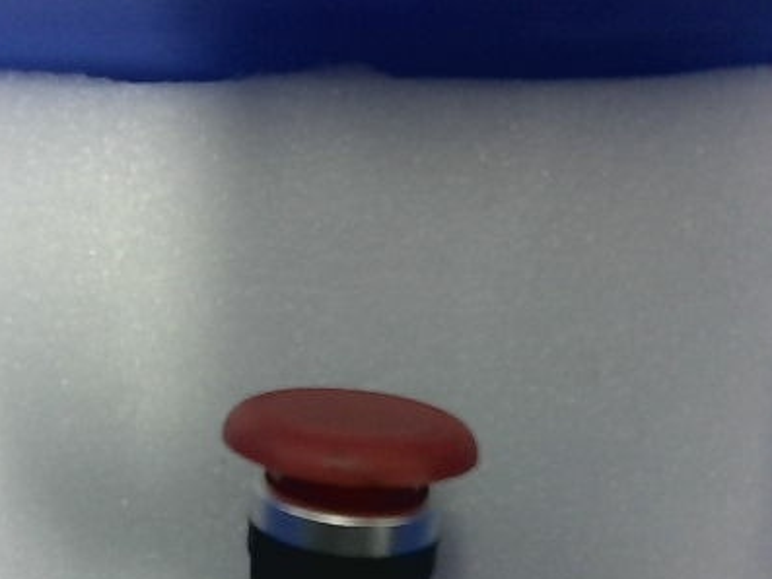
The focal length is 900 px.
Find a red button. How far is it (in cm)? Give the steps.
Pixel: (335, 447)
Edge pixels: (225, 435), (472, 466)
Apparent size = √((472 − 225)² + (466 − 435)²) = 249 px
Actual size ≈ 4.0 cm
Depth = focal length × actual size ÷ apparent size = 900 × 4.0 ÷ 249 = 14.5 cm
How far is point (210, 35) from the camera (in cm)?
15.4
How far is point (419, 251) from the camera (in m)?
0.166
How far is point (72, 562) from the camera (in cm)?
17.5
